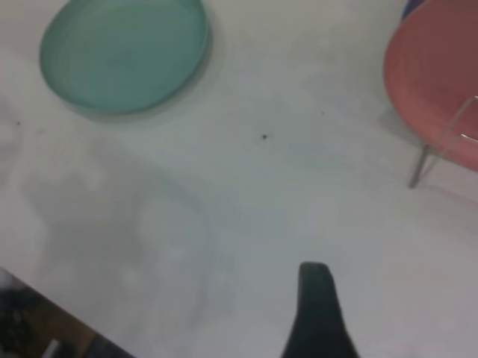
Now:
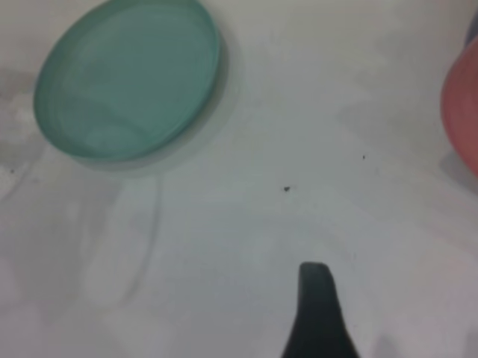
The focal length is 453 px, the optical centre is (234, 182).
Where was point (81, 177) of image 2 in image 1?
[85, 128]
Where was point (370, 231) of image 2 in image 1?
[329, 166]
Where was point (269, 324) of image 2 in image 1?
[254, 235]
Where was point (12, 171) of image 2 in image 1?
[18, 124]
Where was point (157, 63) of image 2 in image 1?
[151, 36]
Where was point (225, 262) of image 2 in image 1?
[217, 192]
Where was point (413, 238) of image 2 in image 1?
[360, 169]
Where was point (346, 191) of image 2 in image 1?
[311, 137]
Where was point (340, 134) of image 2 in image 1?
[306, 96]
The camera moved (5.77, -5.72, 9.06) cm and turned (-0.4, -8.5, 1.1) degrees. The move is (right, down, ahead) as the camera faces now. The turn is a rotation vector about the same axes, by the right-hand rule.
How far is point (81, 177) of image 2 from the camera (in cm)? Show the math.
Match in image 1: (85, 128)
Lens distortion: small
With the camera's turn undone = (85, 128) rotated by (0.4, 8.5, -1.1) degrees = (155, 129)
Shift in x = 155 - 81 = 74 px
Pixels from centre = 155 - 234 = -79 px
Depth = (focal length × move right - pixels from centre × move ahead) / shift = (453 × 5.77 - (-79) × 9.06) / 74 = (2613.81 - (-715.74)) / 74 = 3329.55 / 74 = 45.0 cm
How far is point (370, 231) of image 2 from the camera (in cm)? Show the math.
Match in image 1: (329, 166)
Lens distortion: small
With the camera's turn undone = (329, 166) rotated by (0.4, 8.5, -1.1) degrees = (402, 159)
Shift in y = 159 - 231 = -72 px
Pixels from centre = 159 - 182 = -23 px
Depth = (focal length × move down - pixels from centre × move ahead) / shift = (453 × (-5.72) - (-23) × 9.06) / (-72) = (-2591.16 - (-208.38)) / (-72) = -2382.78 / (-72) = 33.1 cm
